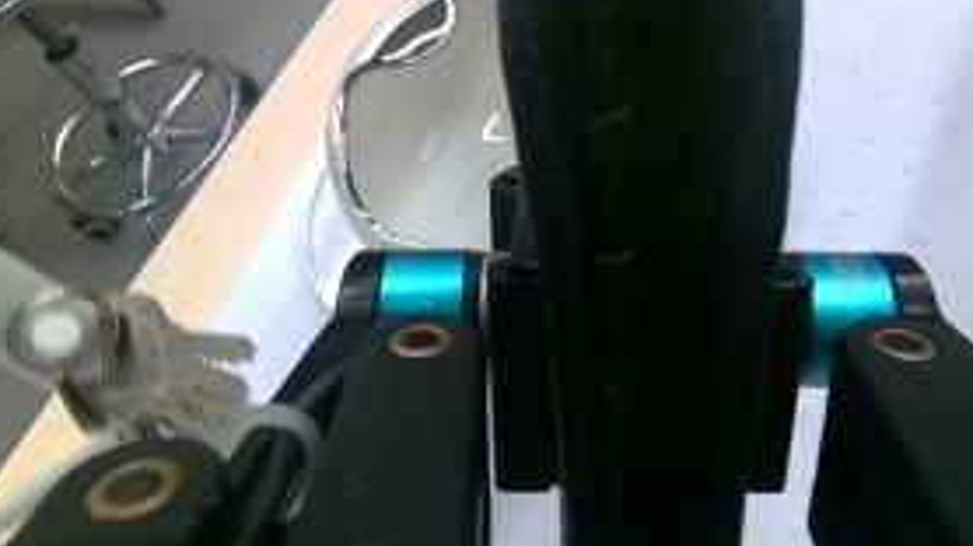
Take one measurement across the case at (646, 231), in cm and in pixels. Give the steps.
Physical size ≈ 2.4 cm
Edges: (530, 231), (782, 231)
Size in the image = 782 − 530 = 252 px
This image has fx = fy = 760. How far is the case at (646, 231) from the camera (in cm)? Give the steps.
Depth = focal length × physical size ÷ size in the image = 760 × 2.4 ÷ 252 = 7.2 cm
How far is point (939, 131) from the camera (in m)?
0.357
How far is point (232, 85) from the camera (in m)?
1.354
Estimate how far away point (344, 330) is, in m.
0.087
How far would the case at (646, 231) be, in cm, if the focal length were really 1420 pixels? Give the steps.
Depth = focal length × physical size ÷ size in the image = 1420 × 2.4 ÷ 252 = 13.5 cm
